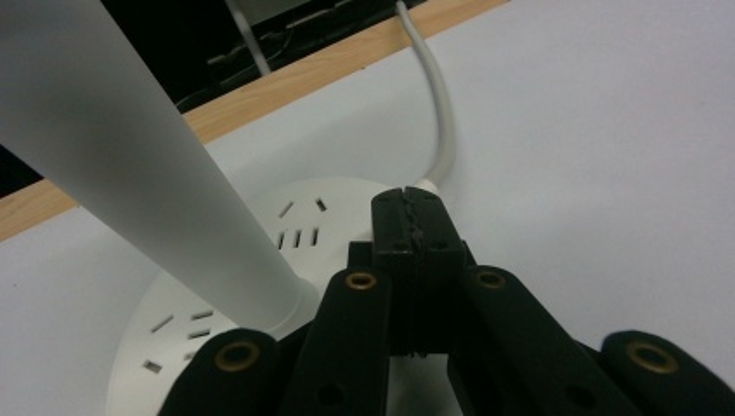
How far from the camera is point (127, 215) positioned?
0.065 metres

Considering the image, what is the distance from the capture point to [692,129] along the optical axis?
6.17 inches

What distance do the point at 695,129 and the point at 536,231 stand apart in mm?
84

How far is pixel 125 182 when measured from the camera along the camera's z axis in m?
0.061

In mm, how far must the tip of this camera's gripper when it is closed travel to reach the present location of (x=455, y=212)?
55

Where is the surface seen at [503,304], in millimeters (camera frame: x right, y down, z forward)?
(23, 16, 63)

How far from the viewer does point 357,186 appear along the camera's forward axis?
14.1cm

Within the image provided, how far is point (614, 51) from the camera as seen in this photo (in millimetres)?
202

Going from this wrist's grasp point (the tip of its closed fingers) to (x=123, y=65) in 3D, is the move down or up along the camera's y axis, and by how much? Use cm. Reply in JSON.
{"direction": "up", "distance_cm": 2.9}

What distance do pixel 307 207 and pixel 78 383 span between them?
0.122 metres

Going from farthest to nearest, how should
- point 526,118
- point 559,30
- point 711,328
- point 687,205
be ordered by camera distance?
point 559,30 → point 526,118 → point 687,205 → point 711,328

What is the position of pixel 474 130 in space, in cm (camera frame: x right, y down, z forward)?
(5.4, -3.9, 19.0)

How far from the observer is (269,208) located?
0.146 metres

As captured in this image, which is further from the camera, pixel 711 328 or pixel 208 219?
pixel 711 328

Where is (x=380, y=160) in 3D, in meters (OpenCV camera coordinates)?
(0.007, -0.025, 0.193)

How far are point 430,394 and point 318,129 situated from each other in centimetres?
16.6

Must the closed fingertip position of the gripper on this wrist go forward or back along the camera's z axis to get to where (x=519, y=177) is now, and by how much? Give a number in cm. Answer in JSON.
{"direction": "forward", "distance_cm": 5.0}

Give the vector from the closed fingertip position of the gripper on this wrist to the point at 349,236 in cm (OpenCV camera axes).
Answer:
(-1.6, 0.2, 1.3)

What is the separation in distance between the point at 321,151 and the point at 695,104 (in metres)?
0.177

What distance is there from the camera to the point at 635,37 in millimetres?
205

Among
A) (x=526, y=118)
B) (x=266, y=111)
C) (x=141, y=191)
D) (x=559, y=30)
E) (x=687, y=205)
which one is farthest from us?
(x=266, y=111)

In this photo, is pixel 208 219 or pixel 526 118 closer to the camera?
pixel 208 219

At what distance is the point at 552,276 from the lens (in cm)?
13.2

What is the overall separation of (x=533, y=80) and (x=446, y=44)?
72mm

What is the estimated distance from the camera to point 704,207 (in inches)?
5.27

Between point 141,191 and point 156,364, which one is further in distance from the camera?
point 156,364

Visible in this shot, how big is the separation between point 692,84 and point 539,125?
70mm
